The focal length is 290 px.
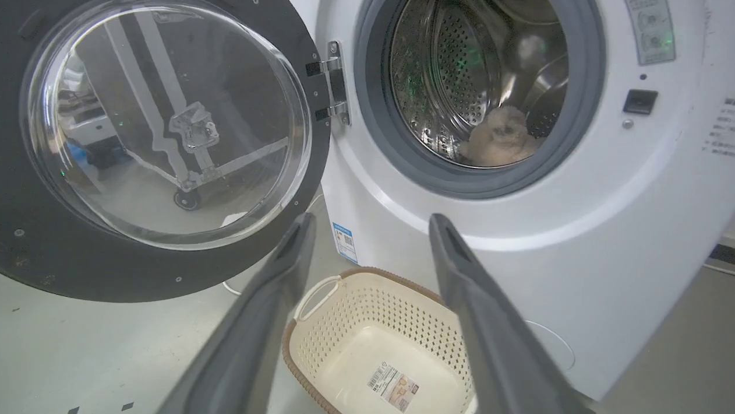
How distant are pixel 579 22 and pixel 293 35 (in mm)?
361

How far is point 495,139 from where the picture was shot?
0.518m

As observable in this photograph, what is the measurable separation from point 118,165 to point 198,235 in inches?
5.30

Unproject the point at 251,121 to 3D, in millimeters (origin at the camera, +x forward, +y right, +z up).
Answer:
(431, -178, 131)

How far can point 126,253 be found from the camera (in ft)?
1.126

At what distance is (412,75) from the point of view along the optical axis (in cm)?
70.8

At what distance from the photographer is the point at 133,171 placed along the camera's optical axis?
13.79 inches

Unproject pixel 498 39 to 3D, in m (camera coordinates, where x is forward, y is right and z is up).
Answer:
(0.634, 0.296, 0.380)

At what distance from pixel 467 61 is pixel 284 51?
482mm

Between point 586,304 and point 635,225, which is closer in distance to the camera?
point 635,225

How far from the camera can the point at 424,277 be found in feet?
1.912

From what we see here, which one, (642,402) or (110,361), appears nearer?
(642,402)

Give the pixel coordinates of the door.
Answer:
(10,248)

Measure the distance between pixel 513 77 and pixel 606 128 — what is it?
0.439m

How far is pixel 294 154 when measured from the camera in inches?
19.41

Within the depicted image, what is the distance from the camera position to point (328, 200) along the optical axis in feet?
2.284

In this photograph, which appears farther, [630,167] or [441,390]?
[441,390]

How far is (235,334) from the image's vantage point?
0.062 meters
